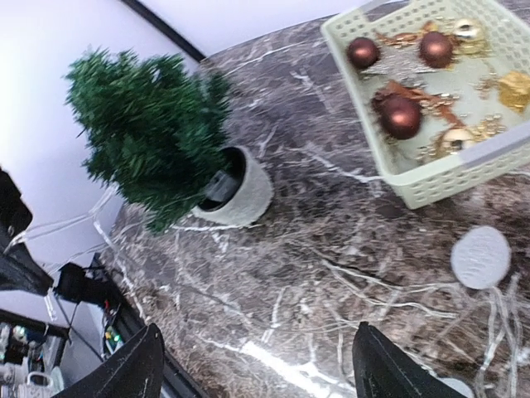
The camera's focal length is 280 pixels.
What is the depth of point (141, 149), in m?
0.234
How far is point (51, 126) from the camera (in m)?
0.620
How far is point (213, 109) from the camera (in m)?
0.278
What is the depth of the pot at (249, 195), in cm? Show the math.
Physical span ≈ 9.3 cm
Edges: (223, 223), (255, 159)
Span in the image = √((255 − 223)² + (223 − 159)²) = 72 px
Depth = focal length × physical span ÷ span in the image = 280 × 9.3 ÷ 72 = 36.2 cm
